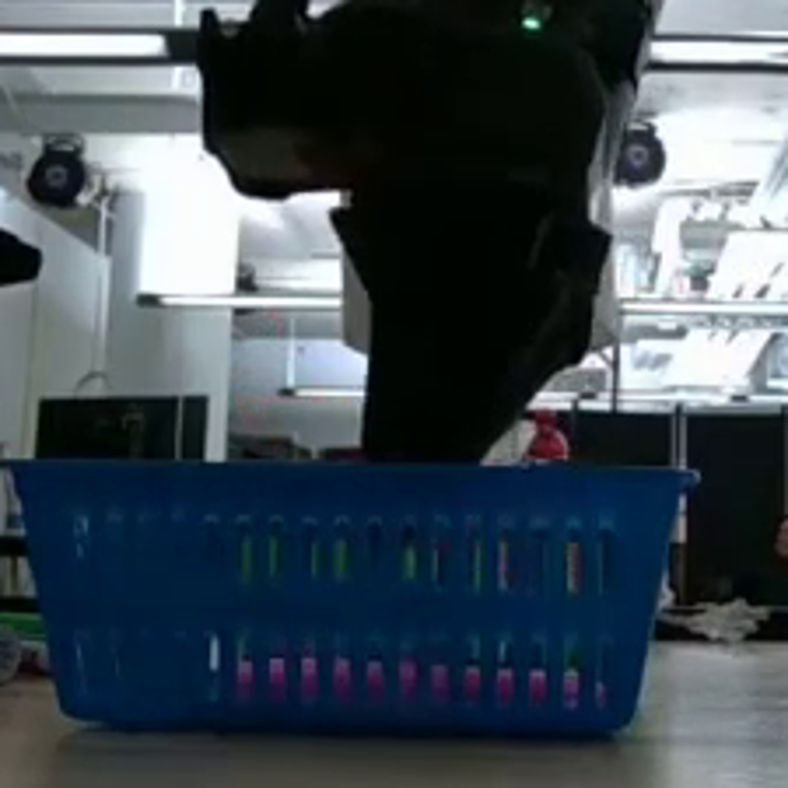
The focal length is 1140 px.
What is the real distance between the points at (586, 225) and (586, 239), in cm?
1.1
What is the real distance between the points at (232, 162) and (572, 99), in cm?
13.9
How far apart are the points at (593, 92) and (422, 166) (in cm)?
6.4
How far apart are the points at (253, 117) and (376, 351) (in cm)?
7.0
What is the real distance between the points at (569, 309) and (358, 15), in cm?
15.5
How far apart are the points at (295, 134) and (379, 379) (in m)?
0.075
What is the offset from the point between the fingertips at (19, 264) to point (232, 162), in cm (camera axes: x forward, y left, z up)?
-7.0, -9.4, 1.6
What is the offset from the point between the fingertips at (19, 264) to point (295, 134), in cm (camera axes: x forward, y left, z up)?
-8.7, -11.5, 1.9
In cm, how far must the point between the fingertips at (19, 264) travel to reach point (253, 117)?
14.7
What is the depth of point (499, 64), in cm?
22.2
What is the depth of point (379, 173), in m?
0.332
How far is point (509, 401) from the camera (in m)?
0.321
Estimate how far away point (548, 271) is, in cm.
26.7
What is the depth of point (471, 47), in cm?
22.2
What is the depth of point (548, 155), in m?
0.219
